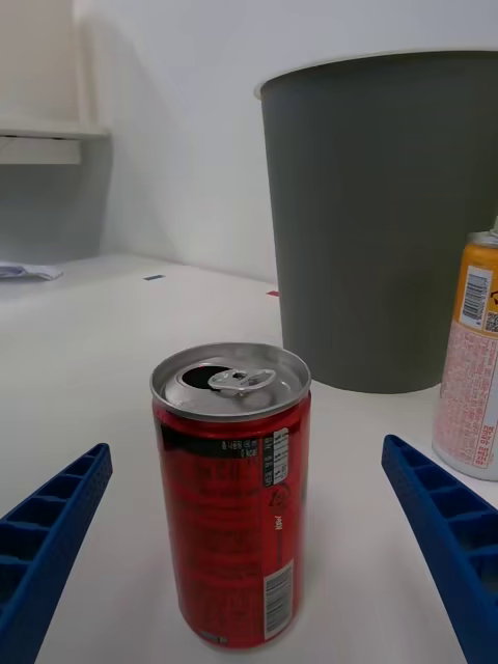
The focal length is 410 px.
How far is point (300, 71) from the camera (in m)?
0.251
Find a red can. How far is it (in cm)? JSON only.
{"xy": [233, 488], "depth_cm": 11.8}
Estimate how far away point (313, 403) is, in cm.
31.2
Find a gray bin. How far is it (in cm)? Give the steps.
Location: (385, 219)
Edges: (378, 56), (387, 393)
Apparent size = √((387 - 378)² + (393 - 56)²) = 337 px
True size ≈ 22.6 cm
Distance = focal length · true size / apparent size = 410 · 22.6 / 337 = 27.5 cm
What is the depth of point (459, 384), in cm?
22.3
